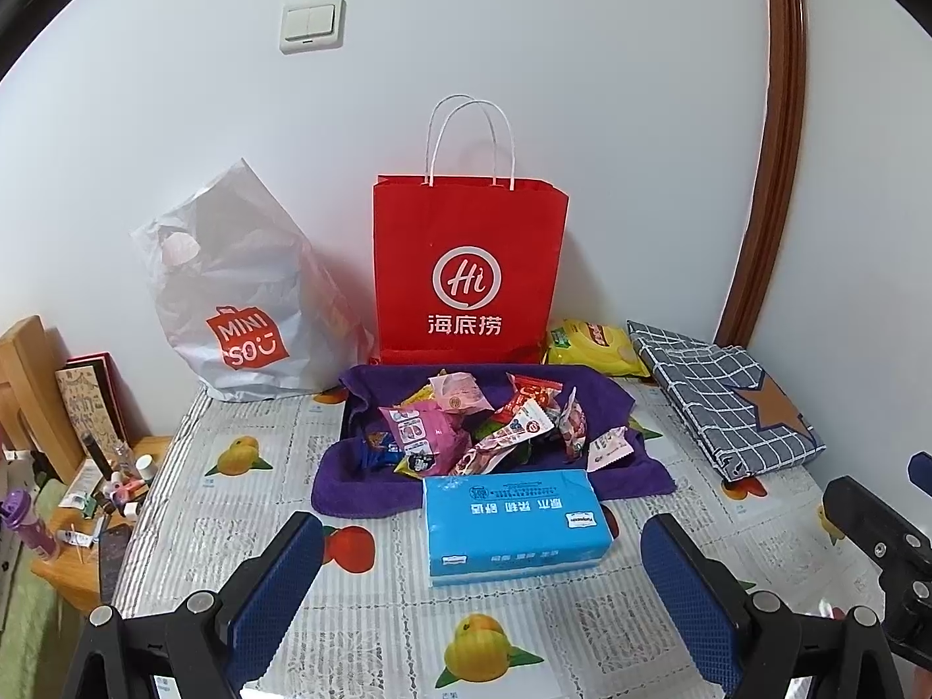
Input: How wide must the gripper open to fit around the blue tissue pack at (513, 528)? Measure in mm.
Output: About 91 mm, judging by the image.
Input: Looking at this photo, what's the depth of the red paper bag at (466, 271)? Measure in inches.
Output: 18.6 in from the camera.
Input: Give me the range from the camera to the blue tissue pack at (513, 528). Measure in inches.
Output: About 12.3 in from the camera.
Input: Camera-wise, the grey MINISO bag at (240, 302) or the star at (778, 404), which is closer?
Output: It's the grey MINISO bag.
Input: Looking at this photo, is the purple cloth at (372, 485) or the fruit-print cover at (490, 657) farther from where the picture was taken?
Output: I think the purple cloth.
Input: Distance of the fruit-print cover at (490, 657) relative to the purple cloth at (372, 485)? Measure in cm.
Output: They're about 18.5 cm apart.
